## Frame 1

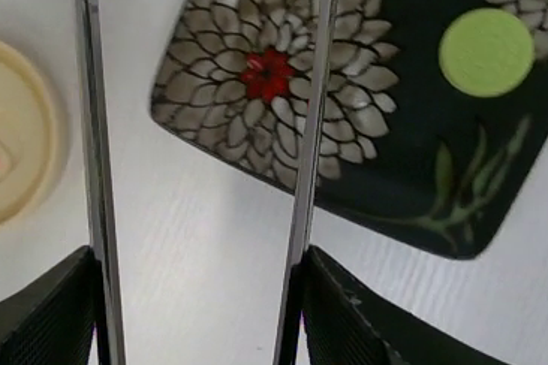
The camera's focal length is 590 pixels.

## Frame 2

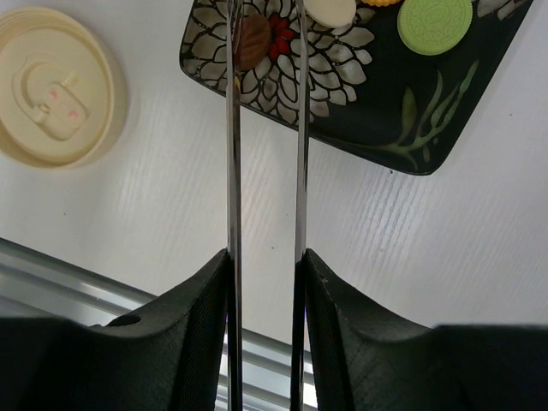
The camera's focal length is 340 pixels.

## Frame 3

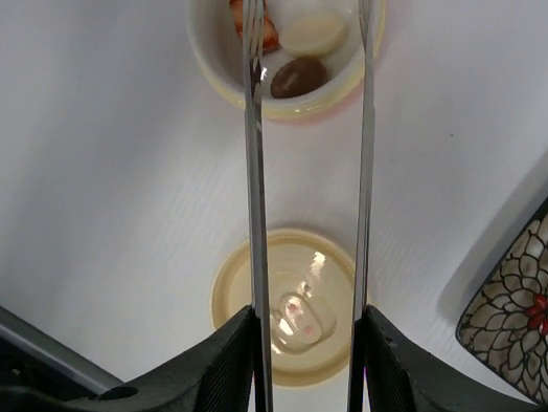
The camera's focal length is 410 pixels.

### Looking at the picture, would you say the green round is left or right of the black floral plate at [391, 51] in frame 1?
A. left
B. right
B.

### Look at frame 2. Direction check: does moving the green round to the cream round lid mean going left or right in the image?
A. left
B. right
A.

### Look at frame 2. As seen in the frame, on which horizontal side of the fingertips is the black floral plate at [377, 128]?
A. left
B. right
B.

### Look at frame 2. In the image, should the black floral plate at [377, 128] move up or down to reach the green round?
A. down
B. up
B.

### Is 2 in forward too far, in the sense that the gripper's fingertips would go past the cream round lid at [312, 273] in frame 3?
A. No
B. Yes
A.

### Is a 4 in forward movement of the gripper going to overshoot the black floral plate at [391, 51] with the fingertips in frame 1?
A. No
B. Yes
A.

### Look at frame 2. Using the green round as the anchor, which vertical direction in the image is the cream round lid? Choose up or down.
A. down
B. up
A.

